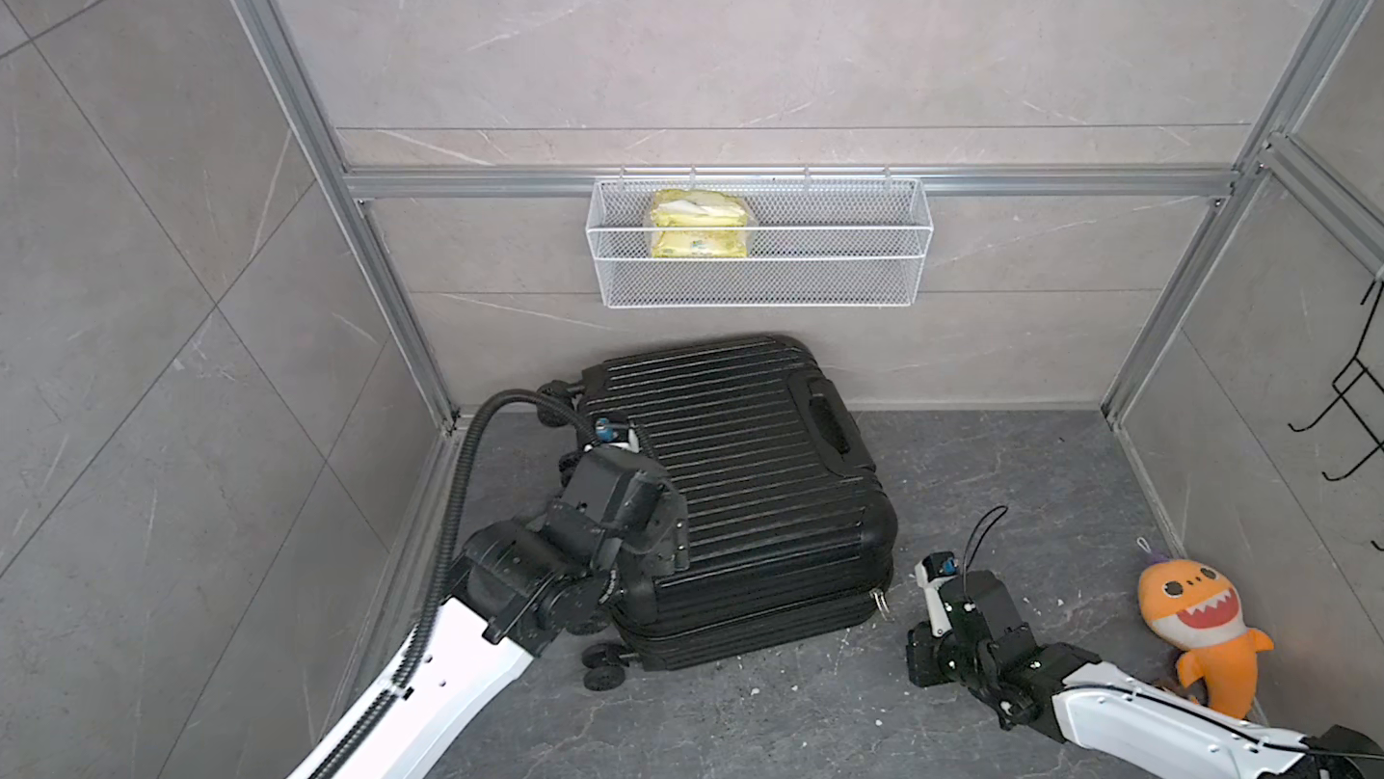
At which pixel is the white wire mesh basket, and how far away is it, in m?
(808, 240), 0.914 m
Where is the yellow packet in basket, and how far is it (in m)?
(684, 225), 0.890 m
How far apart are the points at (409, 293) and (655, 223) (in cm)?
45.6
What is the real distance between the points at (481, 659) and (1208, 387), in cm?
107.8
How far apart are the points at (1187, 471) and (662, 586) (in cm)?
86.1
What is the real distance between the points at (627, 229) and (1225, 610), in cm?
89.9
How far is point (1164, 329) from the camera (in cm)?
109.8
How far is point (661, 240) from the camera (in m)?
0.886
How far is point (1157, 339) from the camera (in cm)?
112.2
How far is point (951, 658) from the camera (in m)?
0.762
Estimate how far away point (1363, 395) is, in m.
0.784
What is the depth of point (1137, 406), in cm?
123.8
